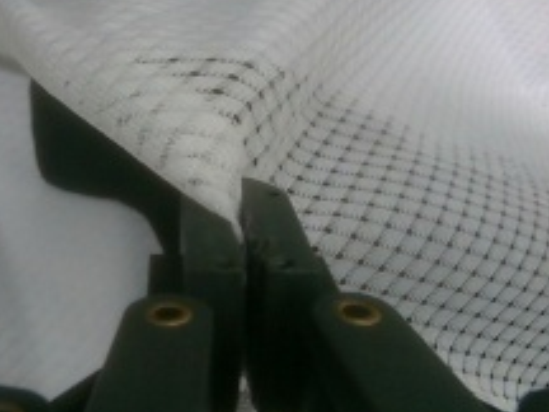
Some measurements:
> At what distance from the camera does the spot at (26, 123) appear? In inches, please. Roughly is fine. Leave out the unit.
8
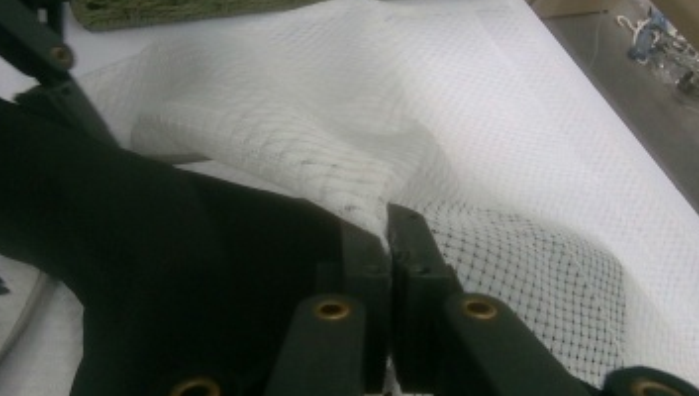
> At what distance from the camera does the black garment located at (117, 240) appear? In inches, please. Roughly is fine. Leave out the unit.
5
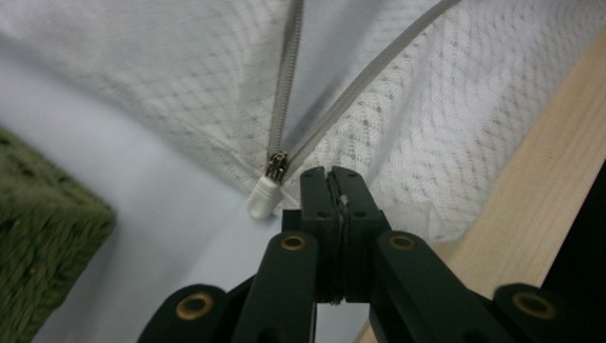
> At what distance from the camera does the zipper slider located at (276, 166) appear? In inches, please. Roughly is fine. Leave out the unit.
5
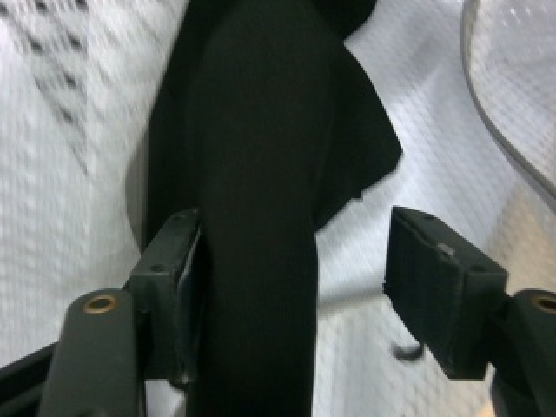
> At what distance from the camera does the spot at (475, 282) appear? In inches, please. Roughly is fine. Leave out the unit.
3
